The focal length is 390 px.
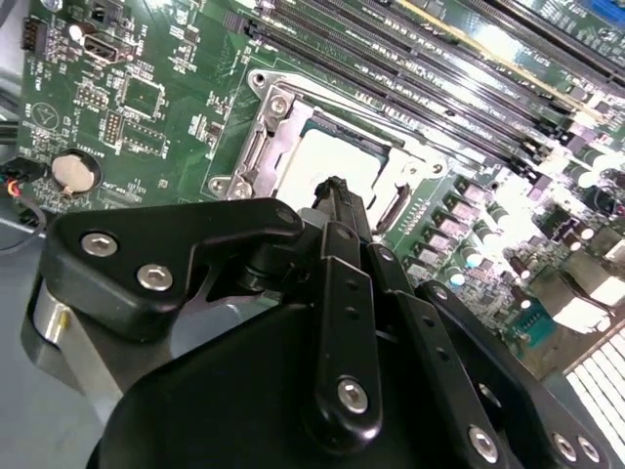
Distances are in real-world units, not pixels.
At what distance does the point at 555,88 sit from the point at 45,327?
0.670 ft

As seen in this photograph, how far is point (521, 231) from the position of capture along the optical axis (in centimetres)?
21.0

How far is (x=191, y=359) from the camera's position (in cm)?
6.7

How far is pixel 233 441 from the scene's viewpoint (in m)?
0.06

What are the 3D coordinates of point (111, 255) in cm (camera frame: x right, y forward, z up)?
(-3.8, 7.3, -0.5)

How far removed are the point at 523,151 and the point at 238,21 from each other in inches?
5.58

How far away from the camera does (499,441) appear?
2.74 inches

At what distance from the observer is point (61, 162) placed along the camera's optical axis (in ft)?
0.61

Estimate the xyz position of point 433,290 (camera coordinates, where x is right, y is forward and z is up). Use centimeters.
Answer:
(3.9, 12.3, -1.9)

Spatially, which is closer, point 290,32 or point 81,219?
point 81,219

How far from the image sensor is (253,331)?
0.08m

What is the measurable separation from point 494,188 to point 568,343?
102 mm

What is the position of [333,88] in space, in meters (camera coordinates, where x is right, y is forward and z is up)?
(0.010, 0.172, 0.064)

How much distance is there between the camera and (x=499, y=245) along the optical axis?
8.45 inches

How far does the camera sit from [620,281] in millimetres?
191

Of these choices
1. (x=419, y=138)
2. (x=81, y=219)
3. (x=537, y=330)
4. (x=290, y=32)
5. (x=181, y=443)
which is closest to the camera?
(x=181, y=443)

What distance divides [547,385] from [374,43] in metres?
0.21

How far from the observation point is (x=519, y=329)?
0.24 m

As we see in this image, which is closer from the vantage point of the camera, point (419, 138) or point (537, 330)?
point (419, 138)

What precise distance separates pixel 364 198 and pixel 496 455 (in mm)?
138

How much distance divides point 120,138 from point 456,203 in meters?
0.17

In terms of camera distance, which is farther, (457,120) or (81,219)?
(457,120)

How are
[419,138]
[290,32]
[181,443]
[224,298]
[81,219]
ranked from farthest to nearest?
[419,138]
[290,32]
[224,298]
[81,219]
[181,443]
